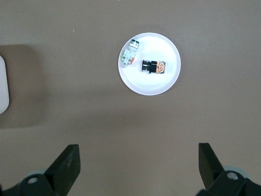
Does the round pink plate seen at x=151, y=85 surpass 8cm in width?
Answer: yes
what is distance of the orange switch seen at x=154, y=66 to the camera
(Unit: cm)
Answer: 58.8cm
